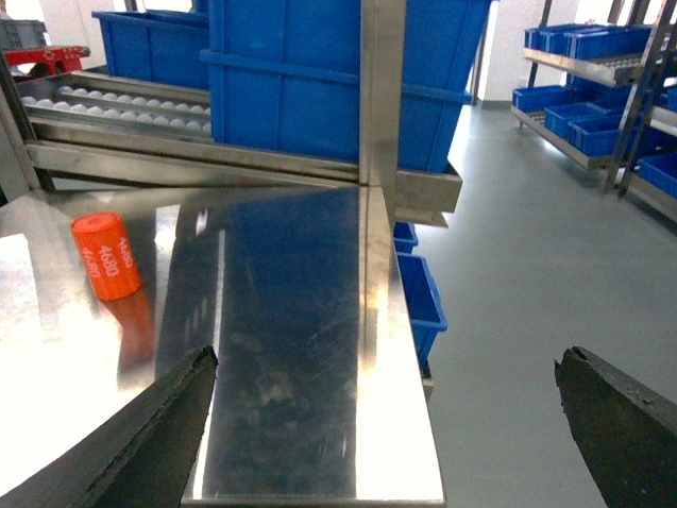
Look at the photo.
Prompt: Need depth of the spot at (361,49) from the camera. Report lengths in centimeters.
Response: 63.5 centimeters

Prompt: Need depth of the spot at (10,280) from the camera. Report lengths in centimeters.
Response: 48.5 centimeters

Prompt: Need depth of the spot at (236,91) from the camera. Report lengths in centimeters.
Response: 76.6 centimeters

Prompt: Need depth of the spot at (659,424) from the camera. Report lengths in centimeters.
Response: 6.9 centimeters

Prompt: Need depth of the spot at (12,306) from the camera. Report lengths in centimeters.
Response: 43.8 centimeters

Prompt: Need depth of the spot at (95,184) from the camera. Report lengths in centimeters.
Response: 77.7 centimeters

